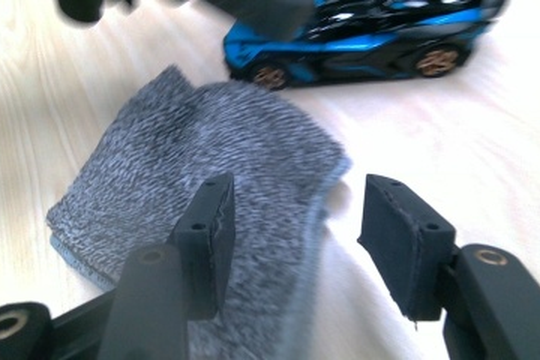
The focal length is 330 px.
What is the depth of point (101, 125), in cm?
21.6
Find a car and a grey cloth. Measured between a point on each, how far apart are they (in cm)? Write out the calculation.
Car: pixel (383, 39), depth ~ 16.4 cm
Grey cloth: pixel (188, 134), depth ~ 18.5 cm
Difference in the image plane ~ 11.3 cm
Depth difference = 18.5 - 16.4 = 2.1 cm
Straight-line distance = sqrt(difference in the image plane**2 + depth difference**2) = sqrt(11.3**2 + 2.1**2) = 11.5 cm
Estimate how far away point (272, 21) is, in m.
0.116
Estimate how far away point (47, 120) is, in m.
0.229
